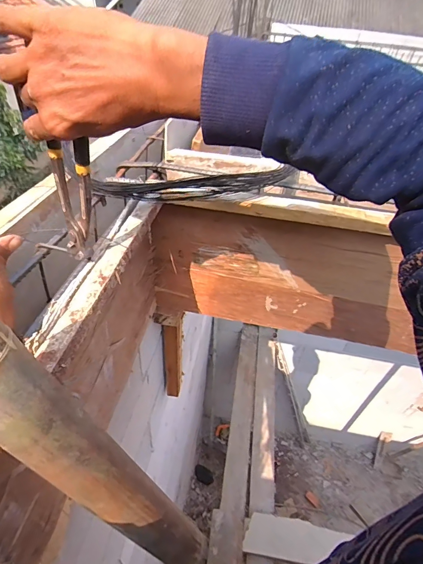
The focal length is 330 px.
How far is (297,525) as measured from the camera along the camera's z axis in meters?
1.785

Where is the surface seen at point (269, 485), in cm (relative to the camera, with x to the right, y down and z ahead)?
(34.6, 121.1, 197.9)

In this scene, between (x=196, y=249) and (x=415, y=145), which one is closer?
(x=415, y=145)

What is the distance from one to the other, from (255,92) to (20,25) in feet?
0.563

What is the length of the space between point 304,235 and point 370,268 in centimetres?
13.5

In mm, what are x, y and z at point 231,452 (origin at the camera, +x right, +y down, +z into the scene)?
(129, 1074, 2103)

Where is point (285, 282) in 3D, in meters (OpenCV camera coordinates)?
(0.140, 0.001, 0.630)

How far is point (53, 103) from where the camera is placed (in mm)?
243

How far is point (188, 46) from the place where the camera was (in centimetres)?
21.9

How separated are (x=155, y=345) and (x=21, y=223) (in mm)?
493

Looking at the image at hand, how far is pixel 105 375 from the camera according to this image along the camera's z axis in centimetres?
48.4

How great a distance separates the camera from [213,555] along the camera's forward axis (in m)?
0.458

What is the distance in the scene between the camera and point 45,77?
0.780 feet

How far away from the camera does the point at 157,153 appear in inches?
29.62

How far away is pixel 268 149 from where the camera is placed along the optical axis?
0.247m

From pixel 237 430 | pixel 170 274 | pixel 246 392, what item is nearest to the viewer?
pixel 170 274

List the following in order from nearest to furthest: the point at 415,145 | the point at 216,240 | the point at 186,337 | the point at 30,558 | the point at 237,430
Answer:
the point at 415,145, the point at 30,558, the point at 216,240, the point at 186,337, the point at 237,430

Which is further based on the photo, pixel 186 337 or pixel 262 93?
pixel 186 337

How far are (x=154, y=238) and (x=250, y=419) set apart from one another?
1985 millimetres

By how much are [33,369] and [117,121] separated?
0.623ft

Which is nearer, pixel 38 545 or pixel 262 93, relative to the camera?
pixel 262 93

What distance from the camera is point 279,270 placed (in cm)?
61.4

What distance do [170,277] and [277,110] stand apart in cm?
48.1
